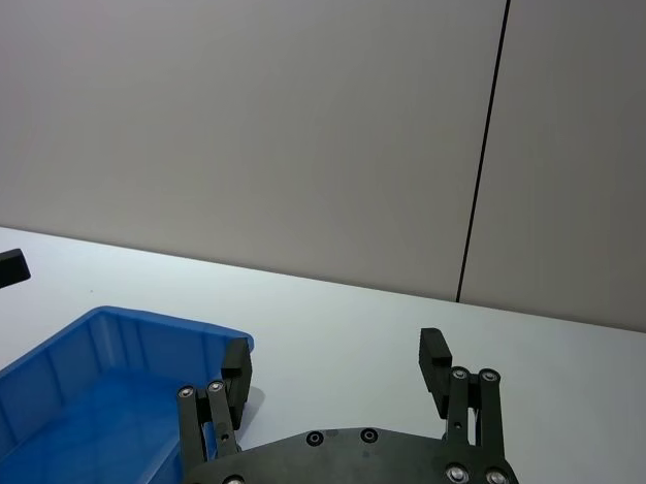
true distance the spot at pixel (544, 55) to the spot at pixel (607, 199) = 7.0 in
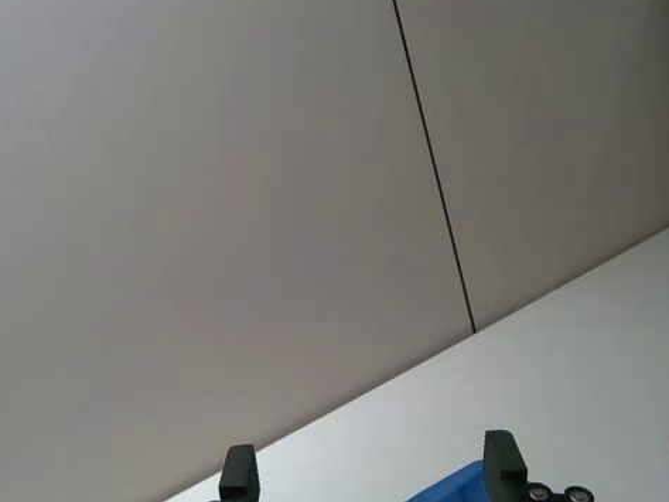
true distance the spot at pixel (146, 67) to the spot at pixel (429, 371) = 15.9 in
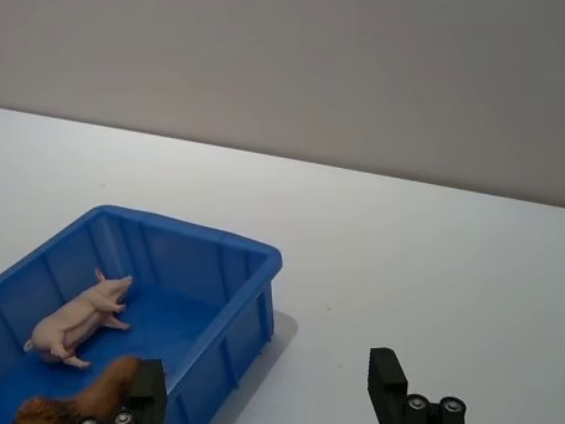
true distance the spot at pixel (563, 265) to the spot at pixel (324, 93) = 11.3 in
